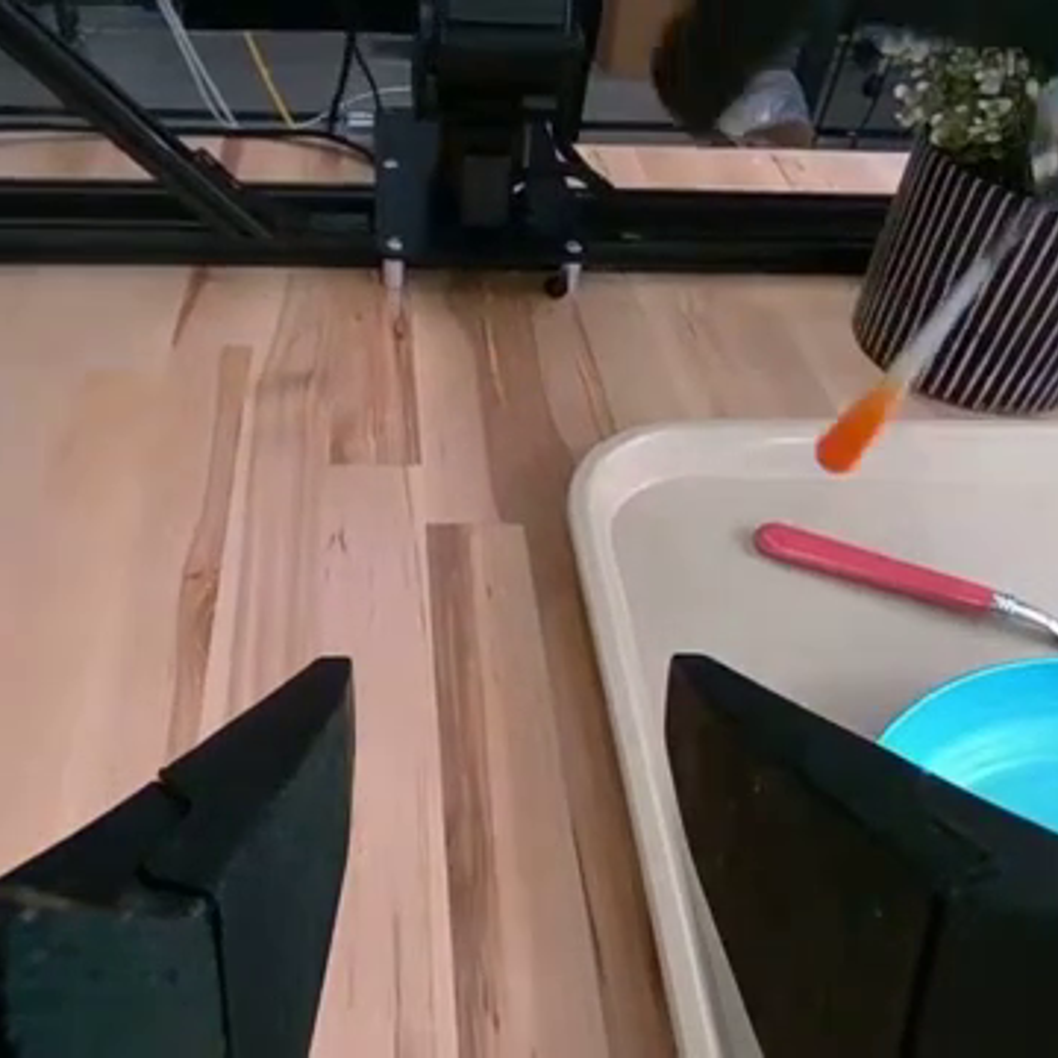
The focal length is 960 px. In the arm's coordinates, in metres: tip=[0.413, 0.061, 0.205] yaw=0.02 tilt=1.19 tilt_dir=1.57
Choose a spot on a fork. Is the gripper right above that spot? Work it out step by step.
Fork: at (974, 598)
Going straight down, the gripper lands: below the picture
Error right in the picture ≈ 0.221 m
Error up in the picture ≈ 0.204 m
Picture right, in the arm's axes = (cos(yaw), sin(yaw)) = (cos(0.02), sin(0.02)) = (1.000, 0.020)
Picture up, in the arm's axes = (-sin(yaw), cos(yaw)) = (-0.020, 1.000)
Move = error right × picture right + error up × picture up = 0.221 × (1.000, 0.020) + 0.204 × (-0.020, 1.000) = (0.217, 0.208) m
Target = tip + move = (0.413, 0.061) + (0.217, 0.208) = (0.630, 0.269) m
Distance to move = √(0.217² + 0.208²) = 0.301 m
Lined up (within 0.02 m)? 0.301 ≥ 0.02, so no
